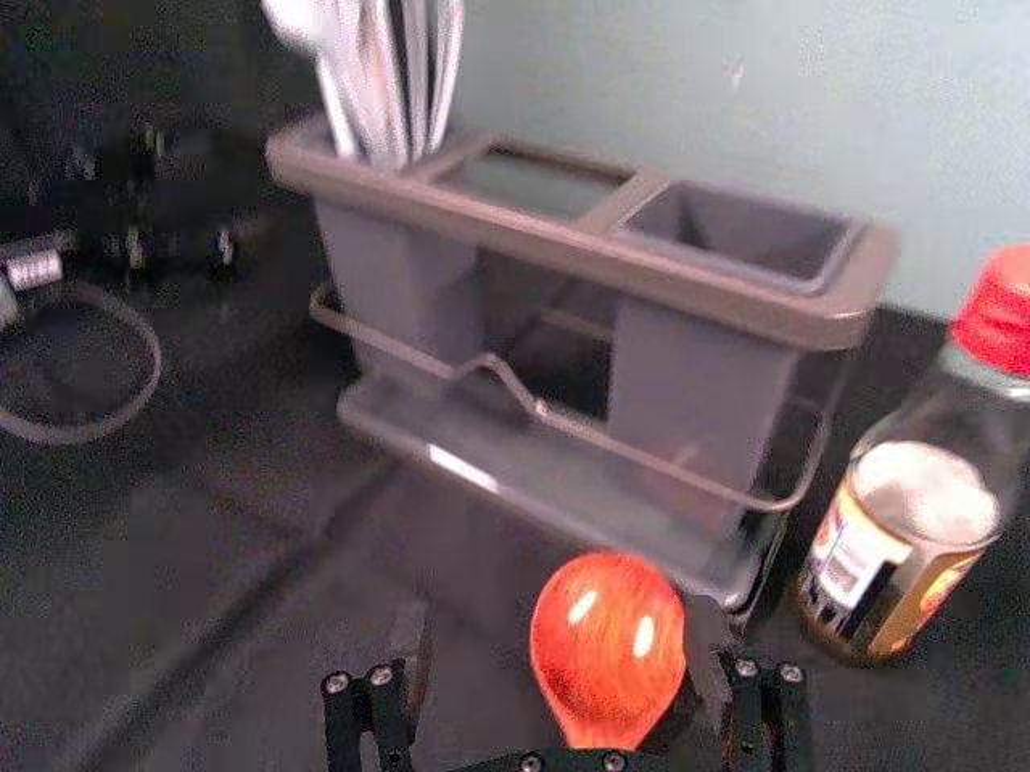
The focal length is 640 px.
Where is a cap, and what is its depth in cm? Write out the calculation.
Pixel: (992, 325)
Endpoints: (990, 261), (990, 365)
Size in pixels = 365 - 261 = 104 px
Physical size ~ 2.7 cm
Distance = focal length * physical size / size in pixels = 640 * 2.7 / 104 = 16.6 cm
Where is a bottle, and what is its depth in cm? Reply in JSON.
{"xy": [931, 486], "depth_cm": 19.3}
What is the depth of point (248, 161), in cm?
63.4
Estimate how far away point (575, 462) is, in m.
0.329
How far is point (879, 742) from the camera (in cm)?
23.6
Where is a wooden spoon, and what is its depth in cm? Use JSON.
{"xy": [605, 631], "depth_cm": 25.4}
